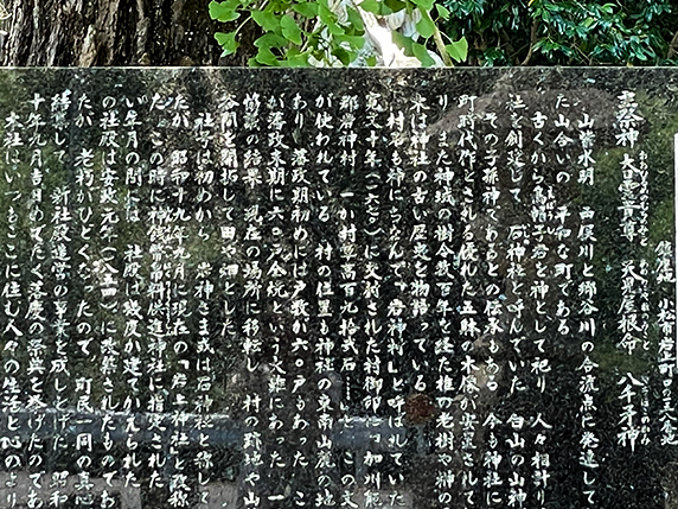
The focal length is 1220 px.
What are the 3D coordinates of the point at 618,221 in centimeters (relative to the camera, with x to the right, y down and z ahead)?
(72, -9, 318)

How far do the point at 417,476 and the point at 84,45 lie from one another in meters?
1.69

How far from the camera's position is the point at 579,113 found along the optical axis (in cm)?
321

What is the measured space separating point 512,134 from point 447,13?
708 mm

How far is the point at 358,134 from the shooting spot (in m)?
3.18

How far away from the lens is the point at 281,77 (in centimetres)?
319

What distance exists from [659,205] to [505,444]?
734mm

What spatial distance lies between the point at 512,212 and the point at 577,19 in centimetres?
605

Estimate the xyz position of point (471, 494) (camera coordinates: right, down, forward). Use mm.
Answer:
(340, 617, 3144)

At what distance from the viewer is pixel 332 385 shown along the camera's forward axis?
3.13 m

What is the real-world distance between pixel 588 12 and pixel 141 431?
21.5 ft

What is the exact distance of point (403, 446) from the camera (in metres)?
3.13

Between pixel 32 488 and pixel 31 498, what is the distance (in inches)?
1.1

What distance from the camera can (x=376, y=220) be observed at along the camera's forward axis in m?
3.16

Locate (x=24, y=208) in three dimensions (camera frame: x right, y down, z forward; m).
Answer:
(-0.81, -0.12, 3.12)

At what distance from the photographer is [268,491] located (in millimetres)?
3129

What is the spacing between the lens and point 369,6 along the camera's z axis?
355cm

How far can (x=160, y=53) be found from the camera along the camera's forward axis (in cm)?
377
